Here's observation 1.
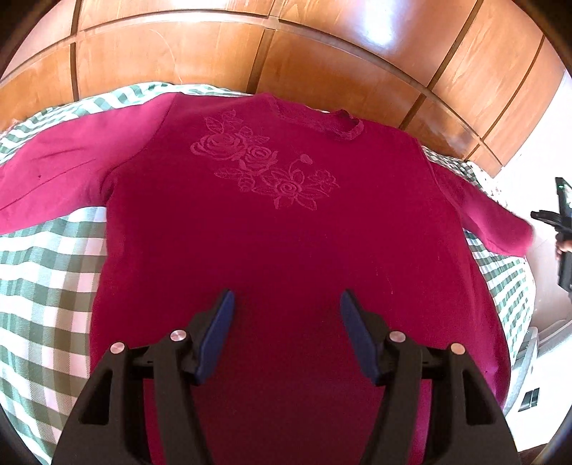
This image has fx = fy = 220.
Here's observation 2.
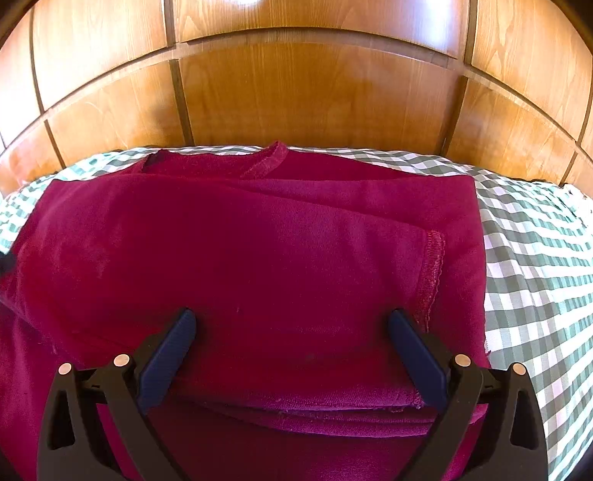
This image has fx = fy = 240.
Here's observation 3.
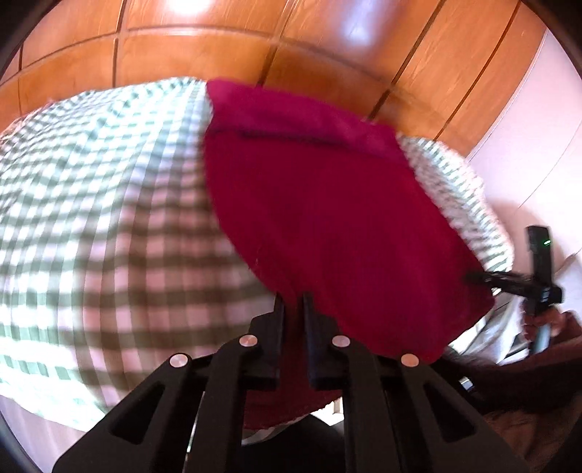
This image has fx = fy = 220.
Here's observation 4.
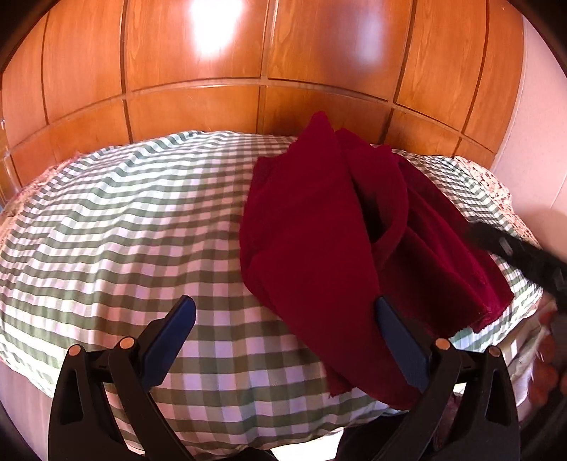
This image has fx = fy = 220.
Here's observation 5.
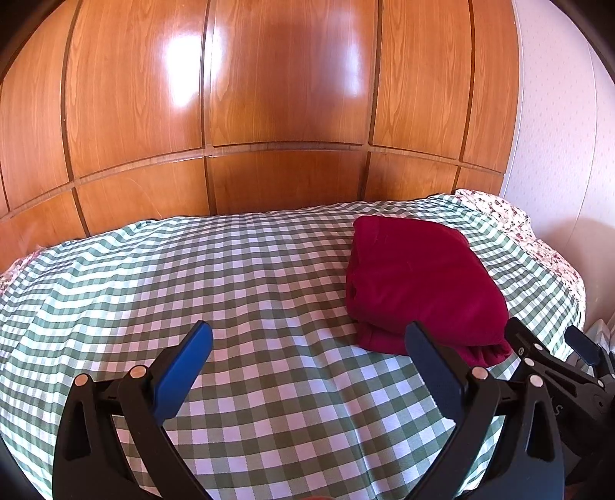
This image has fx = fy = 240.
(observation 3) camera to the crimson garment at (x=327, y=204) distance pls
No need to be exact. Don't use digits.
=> Nine inches
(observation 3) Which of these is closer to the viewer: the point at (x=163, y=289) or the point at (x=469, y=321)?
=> The point at (x=163, y=289)
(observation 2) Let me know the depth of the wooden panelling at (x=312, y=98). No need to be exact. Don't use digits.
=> Eleven inches
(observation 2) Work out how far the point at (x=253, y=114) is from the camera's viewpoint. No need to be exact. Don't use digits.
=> Twelve inches
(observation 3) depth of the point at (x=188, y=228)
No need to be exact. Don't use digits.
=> Seven inches
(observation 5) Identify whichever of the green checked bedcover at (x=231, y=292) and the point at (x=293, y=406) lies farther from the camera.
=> The green checked bedcover at (x=231, y=292)
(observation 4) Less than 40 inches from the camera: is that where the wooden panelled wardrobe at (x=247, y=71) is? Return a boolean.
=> True
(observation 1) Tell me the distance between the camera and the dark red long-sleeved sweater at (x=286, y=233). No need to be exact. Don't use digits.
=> Six inches
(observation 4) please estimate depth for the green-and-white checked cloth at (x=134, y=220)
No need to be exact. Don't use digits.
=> Ten inches
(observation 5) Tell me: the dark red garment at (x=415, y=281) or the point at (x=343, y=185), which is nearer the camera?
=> The dark red garment at (x=415, y=281)
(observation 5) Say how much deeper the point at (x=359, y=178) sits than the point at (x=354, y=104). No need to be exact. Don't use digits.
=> Five inches
